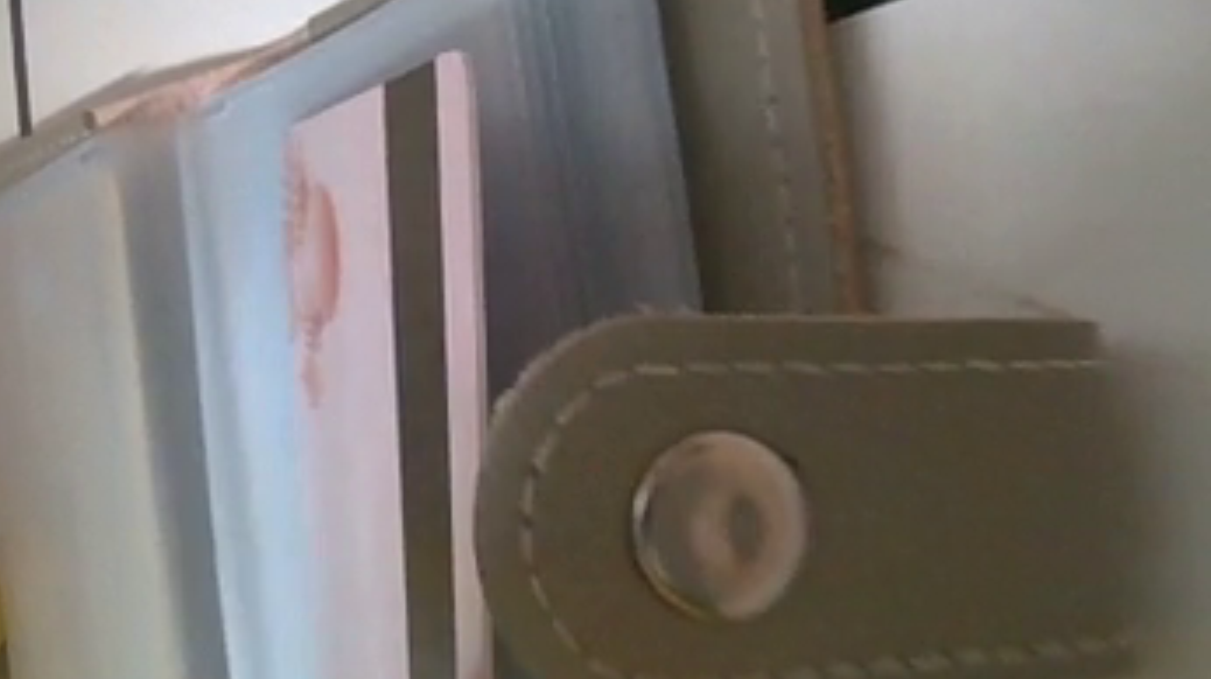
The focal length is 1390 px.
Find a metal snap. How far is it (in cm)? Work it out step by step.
Location: (701, 523)
Opposite edges: (634, 496), (805, 549)
Size in pixels = √((805 − 634)² + (549 − 496)²) = 179 px
True size ≈ 1.1 cm
Depth = focal length × true size ÷ size in pixels = 1390 × 1.1 ÷ 179 = 8.5 cm
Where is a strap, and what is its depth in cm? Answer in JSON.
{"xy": [813, 523], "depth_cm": 8.2}
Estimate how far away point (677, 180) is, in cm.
10.6
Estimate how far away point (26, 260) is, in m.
0.182
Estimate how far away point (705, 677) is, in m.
0.081
